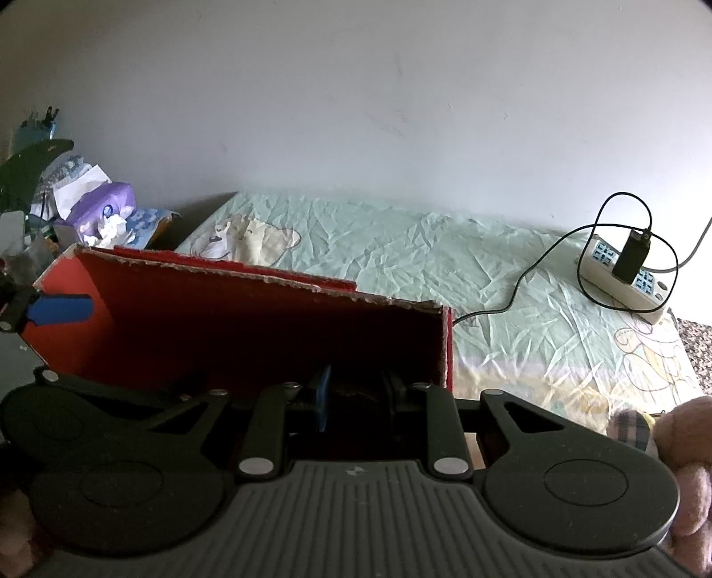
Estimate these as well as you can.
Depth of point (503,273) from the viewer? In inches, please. 15.9 in
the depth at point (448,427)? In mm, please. 69 mm
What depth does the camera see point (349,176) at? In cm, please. 51.4 cm
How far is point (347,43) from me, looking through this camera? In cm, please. 37.7 cm
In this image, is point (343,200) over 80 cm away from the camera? nope
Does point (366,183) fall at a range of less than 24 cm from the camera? nope
